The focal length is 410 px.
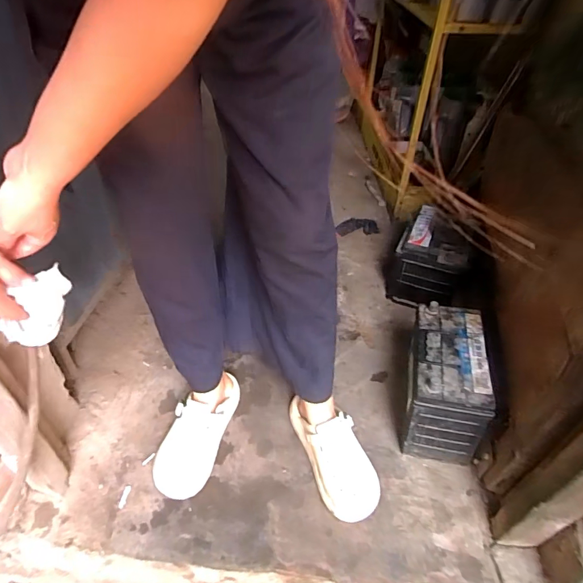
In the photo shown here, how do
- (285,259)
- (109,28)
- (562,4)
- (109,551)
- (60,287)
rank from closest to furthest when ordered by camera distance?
(109,28) → (60,287) → (285,259) → (109,551) → (562,4)

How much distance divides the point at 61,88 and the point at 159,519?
0.668 metres

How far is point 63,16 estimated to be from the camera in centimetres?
38.7

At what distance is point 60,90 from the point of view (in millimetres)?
336

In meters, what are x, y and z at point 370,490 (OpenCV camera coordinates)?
(0.138, 0.346, 0.708)

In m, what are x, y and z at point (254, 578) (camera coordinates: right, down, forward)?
(-0.061, 0.474, 0.673)

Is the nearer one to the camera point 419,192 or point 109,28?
point 109,28

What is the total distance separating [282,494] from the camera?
731 mm

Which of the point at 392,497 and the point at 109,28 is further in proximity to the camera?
the point at 392,497

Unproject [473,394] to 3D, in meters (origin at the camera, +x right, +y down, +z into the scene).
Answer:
(0.294, 0.167, 0.659)

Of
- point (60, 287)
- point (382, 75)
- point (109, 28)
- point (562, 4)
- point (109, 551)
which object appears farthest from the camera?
point (382, 75)

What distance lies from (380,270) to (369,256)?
94 millimetres

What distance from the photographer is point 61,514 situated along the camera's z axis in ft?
2.276

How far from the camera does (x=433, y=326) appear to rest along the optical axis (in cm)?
78.7

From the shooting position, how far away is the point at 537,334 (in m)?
0.624

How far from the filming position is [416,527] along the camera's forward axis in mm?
697

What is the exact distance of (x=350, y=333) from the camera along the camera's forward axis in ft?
3.465

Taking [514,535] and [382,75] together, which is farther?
[382,75]

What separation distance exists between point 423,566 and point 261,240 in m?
0.575

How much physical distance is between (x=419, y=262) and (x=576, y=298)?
502 mm

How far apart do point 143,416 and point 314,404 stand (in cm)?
35.9

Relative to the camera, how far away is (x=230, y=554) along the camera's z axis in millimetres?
661

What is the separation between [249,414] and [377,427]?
0.876 ft
